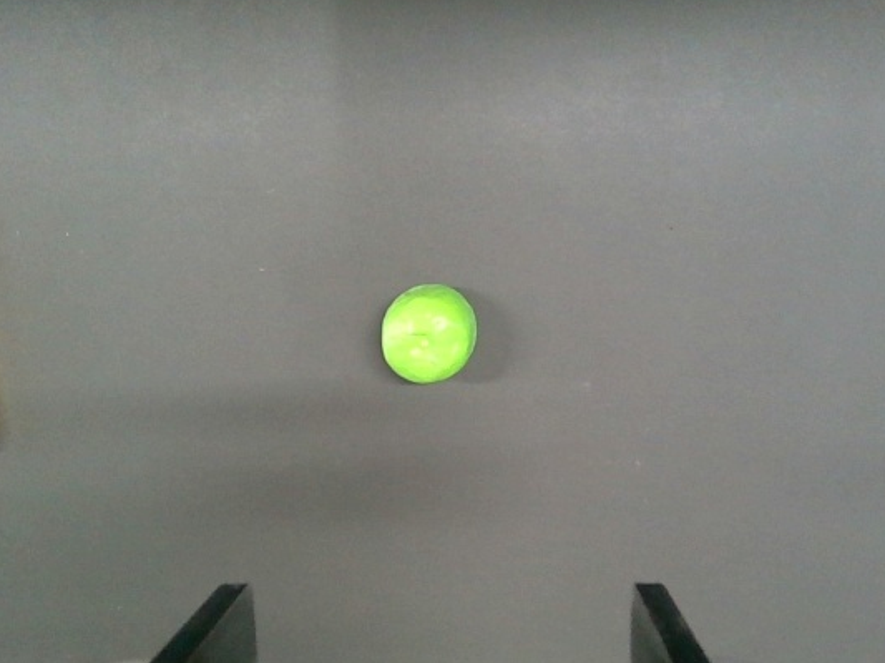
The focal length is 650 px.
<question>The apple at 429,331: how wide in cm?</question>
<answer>~7.4 cm</answer>
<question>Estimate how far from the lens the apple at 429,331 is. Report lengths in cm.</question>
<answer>~47.7 cm</answer>
